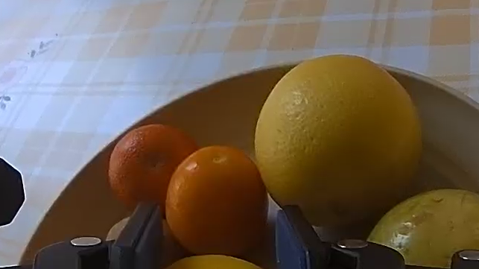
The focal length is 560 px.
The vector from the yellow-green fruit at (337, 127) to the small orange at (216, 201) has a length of 45 millimeters.
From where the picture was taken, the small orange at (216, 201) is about 176 millimeters away.
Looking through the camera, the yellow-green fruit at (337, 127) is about 162 millimeters away.
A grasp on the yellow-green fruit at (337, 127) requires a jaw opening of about 53 millimeters.
